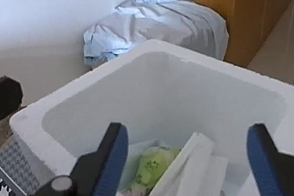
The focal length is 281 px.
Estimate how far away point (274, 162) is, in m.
0.088
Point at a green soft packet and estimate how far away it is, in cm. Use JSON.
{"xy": [152, 164], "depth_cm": 25.1}
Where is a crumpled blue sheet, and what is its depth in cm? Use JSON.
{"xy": [154, 29], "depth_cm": 128.2}
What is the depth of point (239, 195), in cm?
13.6
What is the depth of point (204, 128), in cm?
27.7
